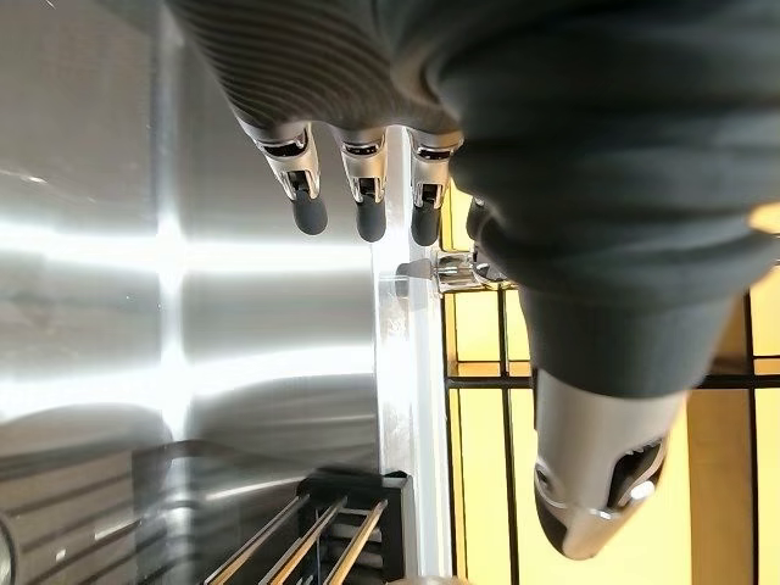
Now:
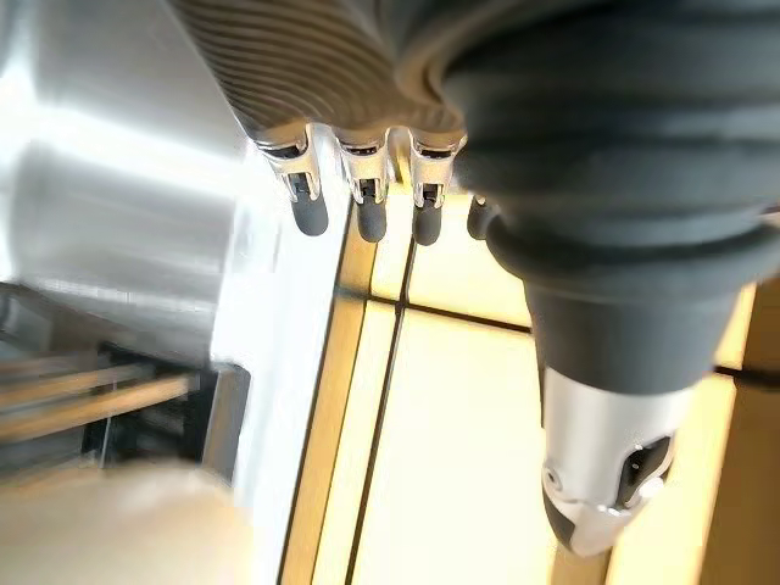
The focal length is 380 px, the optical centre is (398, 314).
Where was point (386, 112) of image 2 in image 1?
on the gripper
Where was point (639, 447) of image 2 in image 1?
on the gripper
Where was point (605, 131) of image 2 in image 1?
on the gripper
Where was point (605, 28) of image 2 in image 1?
on the gripper
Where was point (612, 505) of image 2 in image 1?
on the gripper
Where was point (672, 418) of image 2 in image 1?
on the gripper
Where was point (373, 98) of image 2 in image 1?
on the gripper
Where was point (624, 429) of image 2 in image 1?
on the gripper
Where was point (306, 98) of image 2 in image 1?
on the gripper
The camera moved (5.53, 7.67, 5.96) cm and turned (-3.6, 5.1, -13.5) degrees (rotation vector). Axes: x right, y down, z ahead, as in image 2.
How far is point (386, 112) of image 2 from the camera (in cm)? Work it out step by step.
Same point in image 1: it moves with the camera, so can't triangulate
Depth: about 9.0 cm
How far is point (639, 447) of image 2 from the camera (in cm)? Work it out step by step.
Same point in image 1: it moves with the camera, so can't triangulate
Depth: about 6.7 cm
